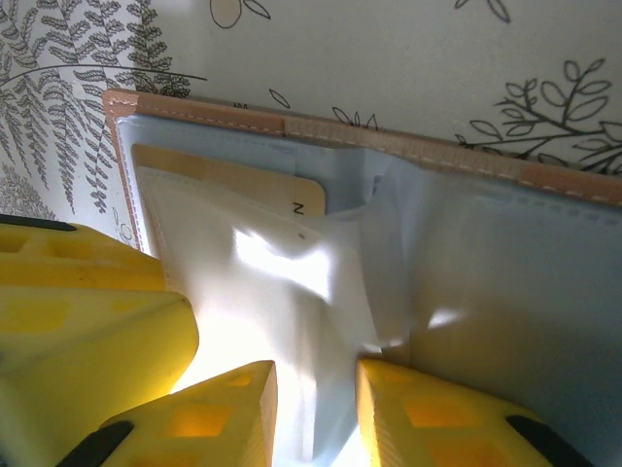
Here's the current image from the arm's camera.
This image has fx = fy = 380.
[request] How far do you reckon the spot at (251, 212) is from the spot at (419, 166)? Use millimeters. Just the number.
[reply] 39
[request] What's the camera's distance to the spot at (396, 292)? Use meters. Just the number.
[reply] 0.08
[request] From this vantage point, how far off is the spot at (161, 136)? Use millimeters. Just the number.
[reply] 98
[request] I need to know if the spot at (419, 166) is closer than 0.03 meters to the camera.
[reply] no
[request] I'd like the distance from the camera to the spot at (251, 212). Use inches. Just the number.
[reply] 3
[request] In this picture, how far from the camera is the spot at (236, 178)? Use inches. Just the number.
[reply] 3
